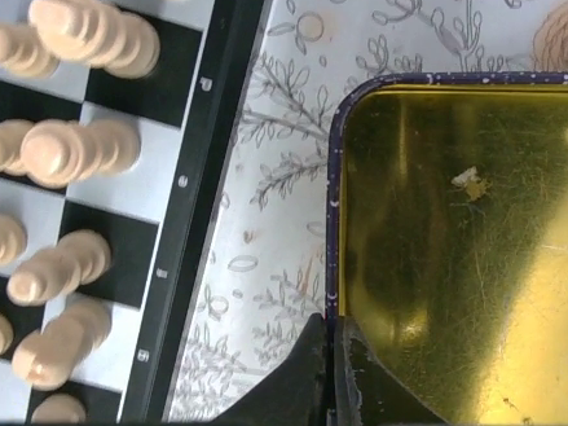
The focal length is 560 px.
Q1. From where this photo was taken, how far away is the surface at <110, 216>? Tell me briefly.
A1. In camera coordinates, the surface at <110, 216> has a depth of 19.2 centimeters.

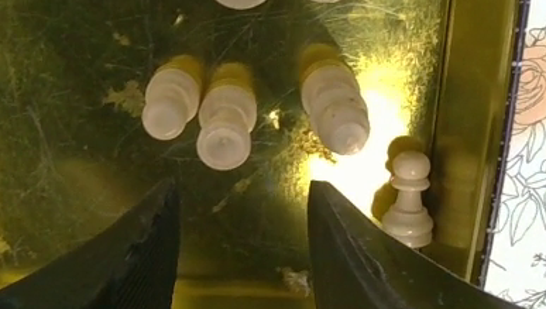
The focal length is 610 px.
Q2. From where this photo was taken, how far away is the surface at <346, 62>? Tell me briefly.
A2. In camera coordinates, the surface at <346, 62> has a depth of 18.2 centimeters.

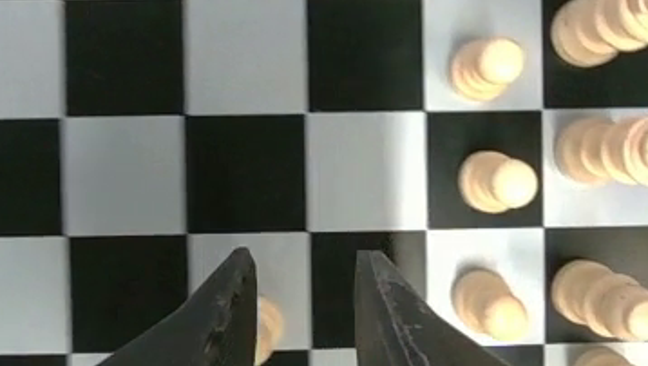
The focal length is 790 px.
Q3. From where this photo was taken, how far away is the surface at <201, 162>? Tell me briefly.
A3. In camera coordinates, the surface at <201, 162> has a depth of 20.8 centimeters.

